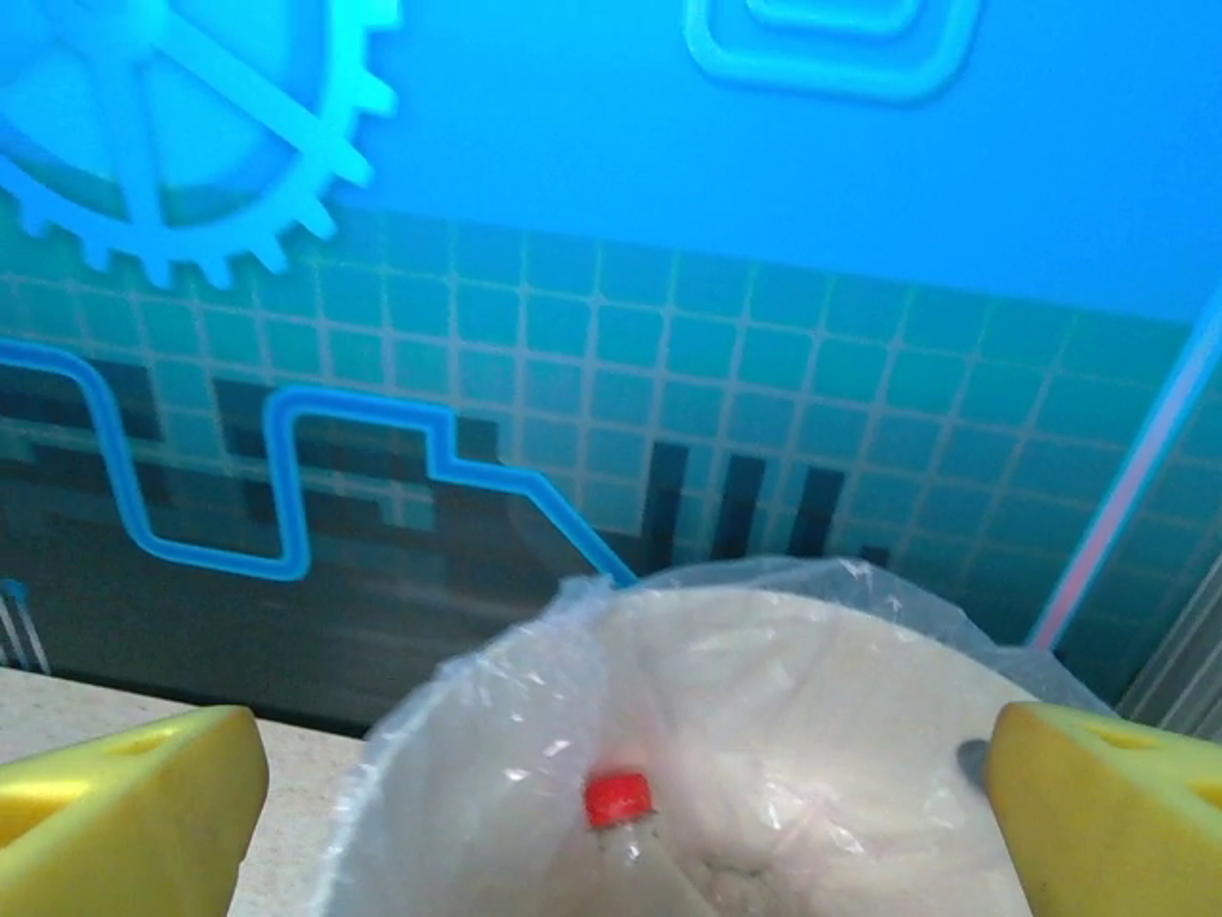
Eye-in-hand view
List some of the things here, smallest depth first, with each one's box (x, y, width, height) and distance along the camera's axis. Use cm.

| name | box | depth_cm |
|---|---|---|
| clear plastic bottle | [584, 772, 132, 145] | 32.5 |
| clear plastic bag | [315, 558, 791, 359] | 32.8 |

